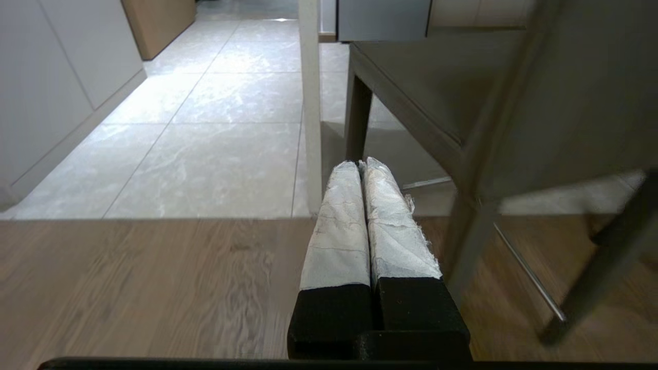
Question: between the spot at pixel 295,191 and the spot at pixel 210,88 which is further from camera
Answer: the spot at pixel 210,88

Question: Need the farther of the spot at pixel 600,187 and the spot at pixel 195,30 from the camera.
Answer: the spot at pixel 195,30

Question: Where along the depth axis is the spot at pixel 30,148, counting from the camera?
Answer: approximately 1135 mm

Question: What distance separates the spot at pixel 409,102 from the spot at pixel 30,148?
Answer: approximately 1339 mm

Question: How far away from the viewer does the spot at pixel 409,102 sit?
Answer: approximately 439 mm

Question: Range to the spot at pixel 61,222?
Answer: approximately 1032 mm

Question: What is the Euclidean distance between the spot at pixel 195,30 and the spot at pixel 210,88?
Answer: approximately 1109 mm

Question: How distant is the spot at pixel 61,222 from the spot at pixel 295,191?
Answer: approximately 738 mm

